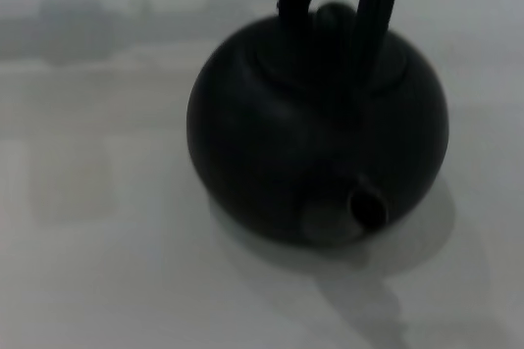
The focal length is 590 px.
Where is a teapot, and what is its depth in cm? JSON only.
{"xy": [318, 120], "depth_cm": 25.3}
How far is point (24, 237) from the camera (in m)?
0.312
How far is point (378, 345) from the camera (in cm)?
27.4
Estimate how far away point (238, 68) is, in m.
0.276
